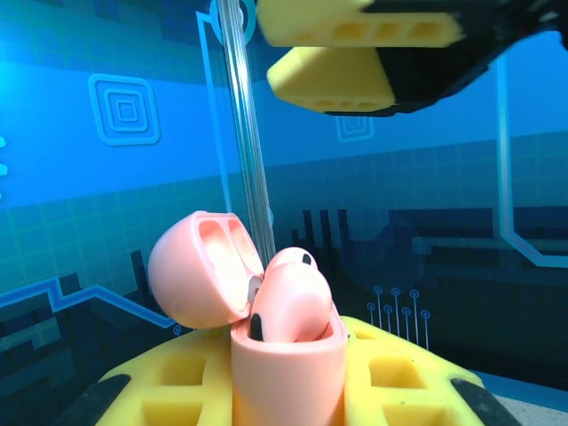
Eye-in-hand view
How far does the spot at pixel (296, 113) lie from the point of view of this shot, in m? 0.736 metres.
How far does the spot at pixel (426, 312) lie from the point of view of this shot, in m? 0.659 metres.
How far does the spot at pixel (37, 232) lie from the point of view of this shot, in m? 0.480 metres.
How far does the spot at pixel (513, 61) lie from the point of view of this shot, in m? 0.505 metres.
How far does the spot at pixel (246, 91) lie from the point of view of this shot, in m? 0.780 metres.
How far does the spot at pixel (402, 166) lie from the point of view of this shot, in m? 0.631 metres.
